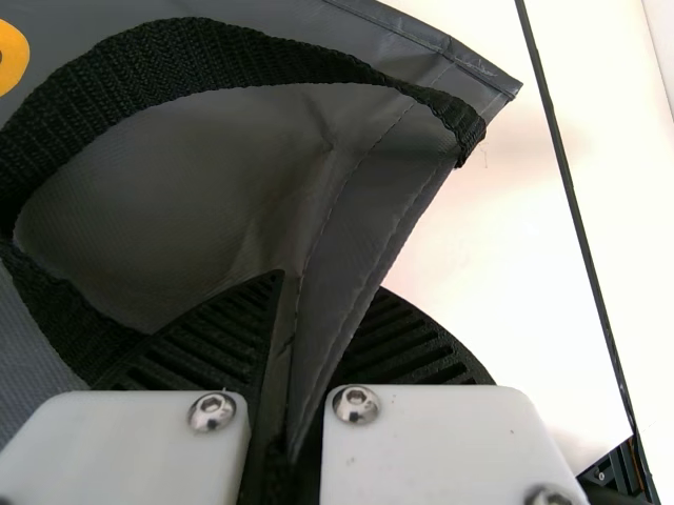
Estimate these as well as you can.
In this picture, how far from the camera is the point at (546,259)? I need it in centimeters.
44.9 centimeters

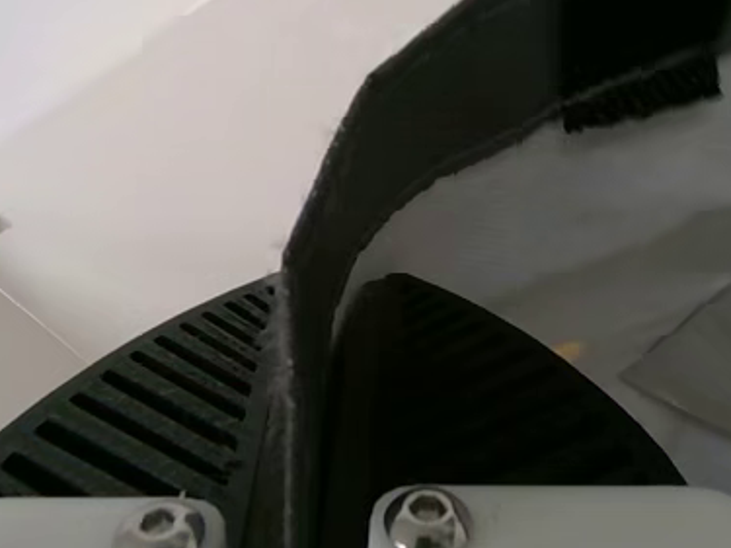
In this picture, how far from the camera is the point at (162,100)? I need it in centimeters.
46.8 centimeters

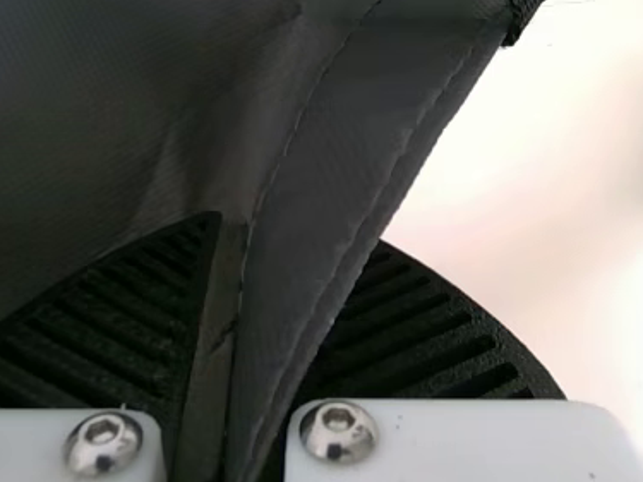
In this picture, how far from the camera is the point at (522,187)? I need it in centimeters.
39.9 centimeters

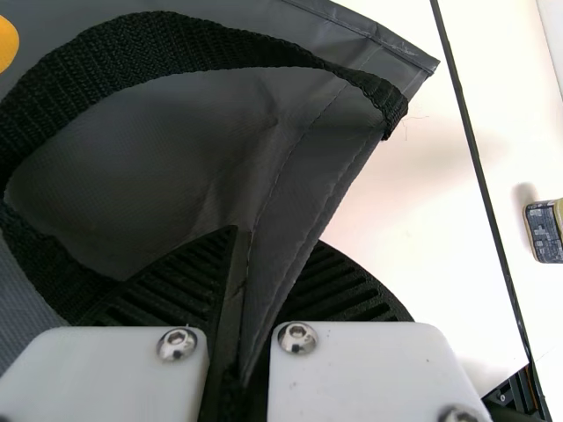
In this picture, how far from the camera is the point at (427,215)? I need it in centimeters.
42.2 centimeters

